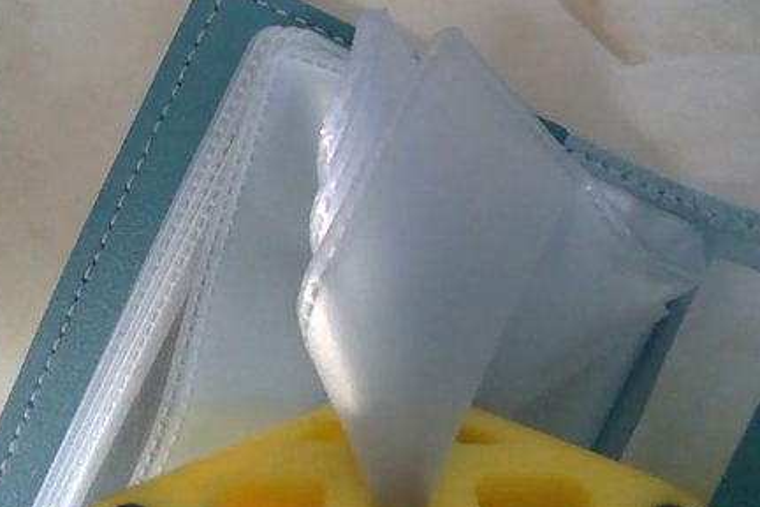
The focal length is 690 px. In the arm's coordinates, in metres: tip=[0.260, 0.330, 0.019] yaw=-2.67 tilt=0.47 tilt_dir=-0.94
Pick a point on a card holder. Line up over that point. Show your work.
Card holder: at (143, 377)
Where the gripper would land: (406, 405)
Error right in the image ≈ -0.039 m
Error up in the image ≈ 0.005 m
Image right, in the arm's axes = (cos(yaw), sin(yaw)) = (cos(-2.67), sin(-2.67)) = (-0.891, -0.454)
Image up, in the arm's axes = (-sin(yaw), cos(yaw)) = (0.454, -0.891)
Move = error right × image right + error up × image up = -0.039 × (-0.891, -0.454) + 0.005 × (0.454, -0.891) = (0.037, 0.013) m
New position = tip + move = (0.260, 0.330) + (0.037, 0.013) = (0.297, 0.343) m
Length of the move = √(0.037² + 0.013²) = 0.039 m
Lined up already (within 0.02 m)? 0.039 ≥ 0.02, so no
